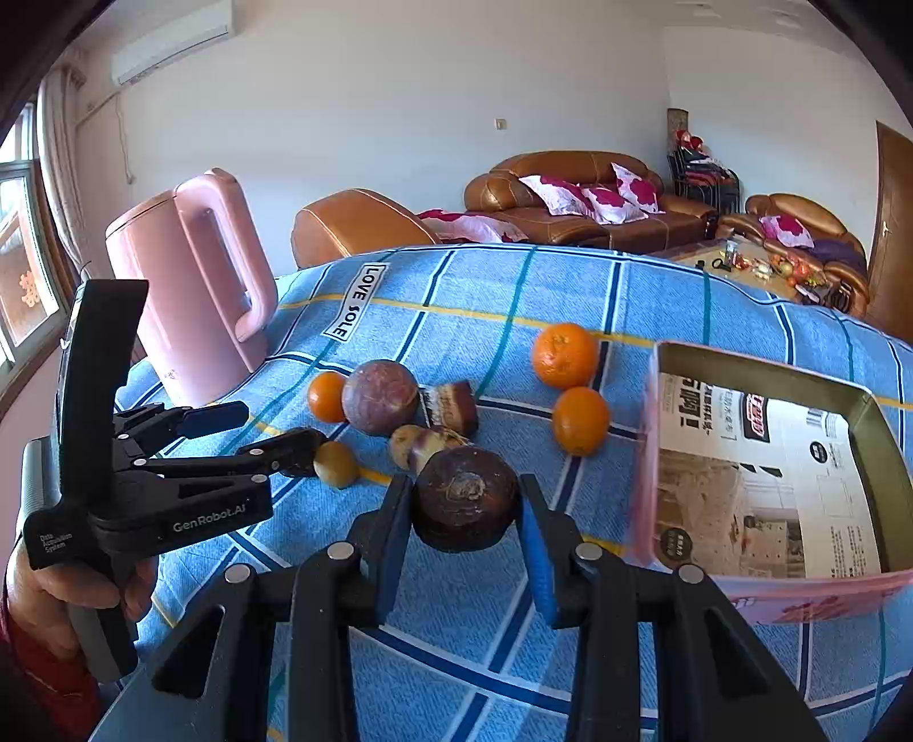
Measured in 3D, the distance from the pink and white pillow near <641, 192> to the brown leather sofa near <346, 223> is 2.471 meters.
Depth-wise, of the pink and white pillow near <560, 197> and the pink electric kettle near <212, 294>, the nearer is the pink electric kettle.
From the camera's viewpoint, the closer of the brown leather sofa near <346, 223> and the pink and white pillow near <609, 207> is the brown leather sofa.
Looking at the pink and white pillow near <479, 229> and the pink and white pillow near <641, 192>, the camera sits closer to the pink and white pillow near <479, 229>.
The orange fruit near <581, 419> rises 0.029 meters from the work surface.
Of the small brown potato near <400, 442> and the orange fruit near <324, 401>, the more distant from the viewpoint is the orange fruit.
